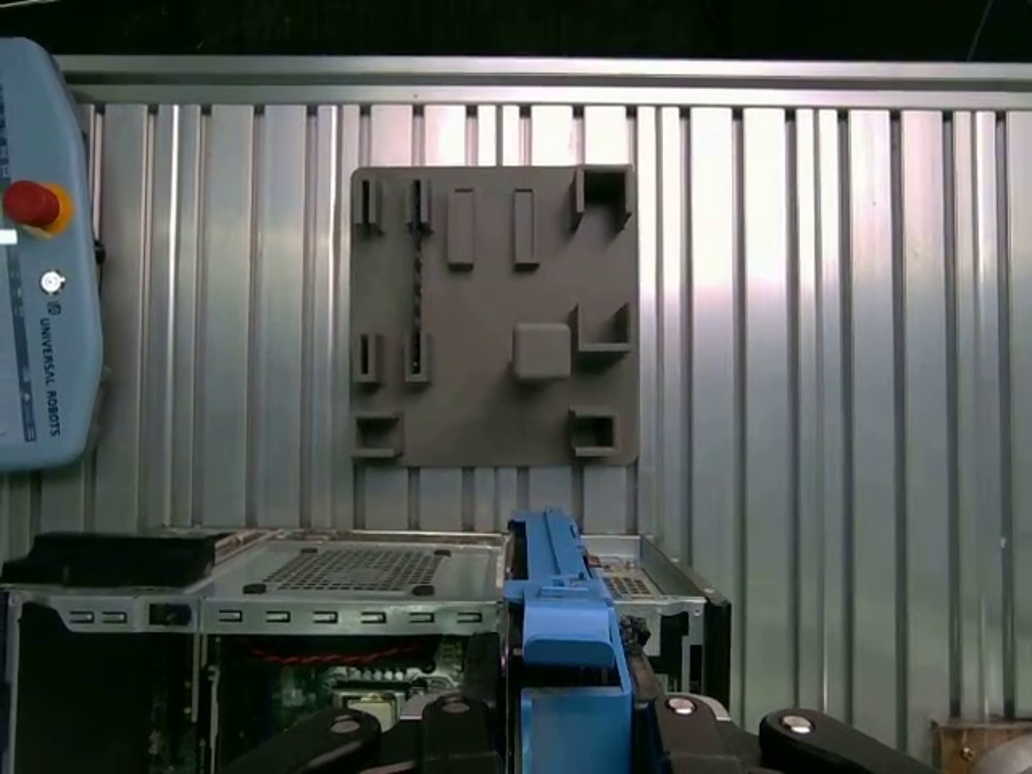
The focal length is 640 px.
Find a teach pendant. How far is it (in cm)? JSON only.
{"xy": [41, 260], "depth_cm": 42.5}
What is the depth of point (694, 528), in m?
0.463
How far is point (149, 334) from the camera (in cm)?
46.3
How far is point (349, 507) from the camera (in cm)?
46.0
